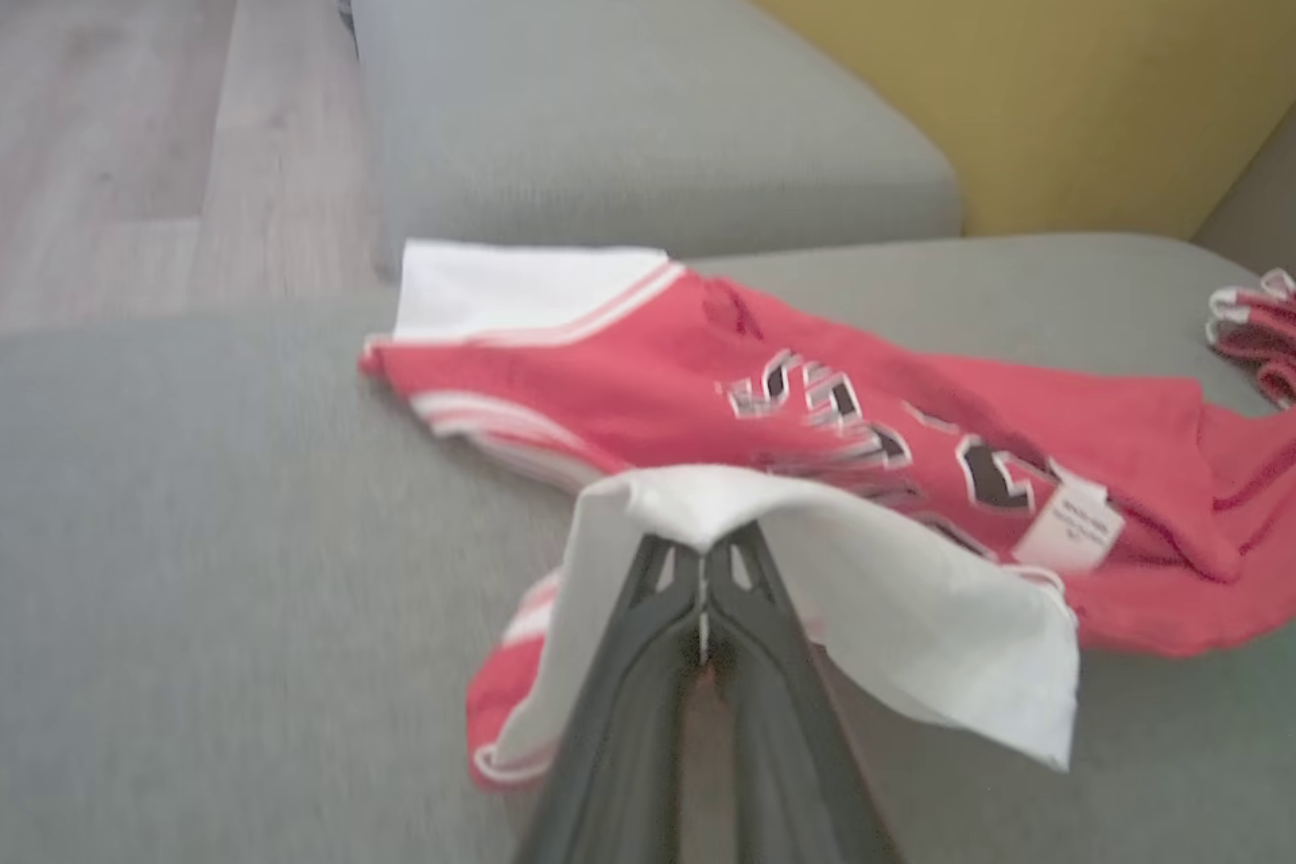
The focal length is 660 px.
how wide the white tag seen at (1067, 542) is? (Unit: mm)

27 mm

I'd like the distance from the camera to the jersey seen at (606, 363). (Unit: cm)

25.7 cm

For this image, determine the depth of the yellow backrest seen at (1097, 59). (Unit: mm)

608 mm

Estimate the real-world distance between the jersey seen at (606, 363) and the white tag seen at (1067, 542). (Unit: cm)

18.6 cm

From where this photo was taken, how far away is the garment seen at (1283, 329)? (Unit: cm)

38.3 cm

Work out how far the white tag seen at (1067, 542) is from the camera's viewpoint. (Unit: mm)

242 mm

